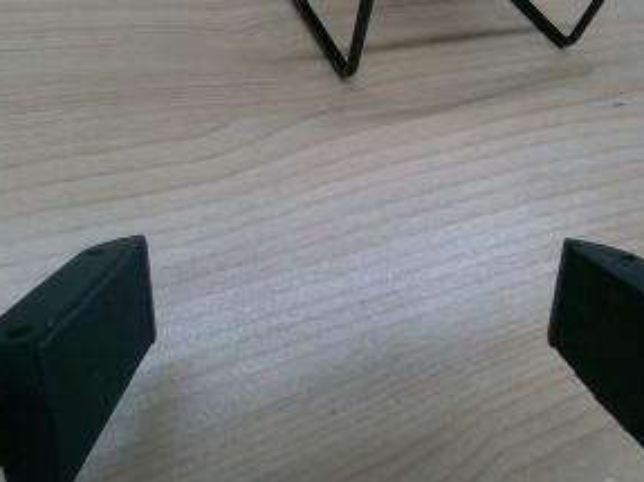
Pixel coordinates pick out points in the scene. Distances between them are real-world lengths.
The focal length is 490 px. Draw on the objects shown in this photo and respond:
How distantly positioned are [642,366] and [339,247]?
0.078 metres

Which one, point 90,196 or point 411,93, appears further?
point 411,93

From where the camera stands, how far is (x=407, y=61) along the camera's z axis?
19.0 centimetres

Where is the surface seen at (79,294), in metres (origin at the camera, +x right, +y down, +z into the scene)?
(-0.036, 0.008, 0.071)

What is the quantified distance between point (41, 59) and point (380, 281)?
0.437ft

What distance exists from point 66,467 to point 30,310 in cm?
2.2

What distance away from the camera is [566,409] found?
124 mm

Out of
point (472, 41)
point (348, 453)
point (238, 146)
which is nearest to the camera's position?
point (348, 453)

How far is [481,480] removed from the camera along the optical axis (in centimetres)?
11.1

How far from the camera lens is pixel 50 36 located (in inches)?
6.48

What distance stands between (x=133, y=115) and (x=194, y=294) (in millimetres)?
66

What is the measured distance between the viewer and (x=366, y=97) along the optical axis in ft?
0.572

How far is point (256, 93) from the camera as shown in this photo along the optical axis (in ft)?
0.546

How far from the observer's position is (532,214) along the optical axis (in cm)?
15.7

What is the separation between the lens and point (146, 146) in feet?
0.478

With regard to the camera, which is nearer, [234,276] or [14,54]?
[234,276]

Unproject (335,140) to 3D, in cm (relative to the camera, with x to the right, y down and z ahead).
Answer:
(0.4, -3.3, 16.0)

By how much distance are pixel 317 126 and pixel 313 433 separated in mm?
97

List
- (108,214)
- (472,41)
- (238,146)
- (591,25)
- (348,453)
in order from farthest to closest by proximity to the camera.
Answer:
(591,25), (472,41), (238,146), (108,214), (348,453)

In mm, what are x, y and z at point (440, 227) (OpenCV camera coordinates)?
(36, -4, 148)

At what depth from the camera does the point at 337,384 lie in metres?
0.117

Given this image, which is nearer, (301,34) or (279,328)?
(279,328)

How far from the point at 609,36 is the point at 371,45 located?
0.119 meters
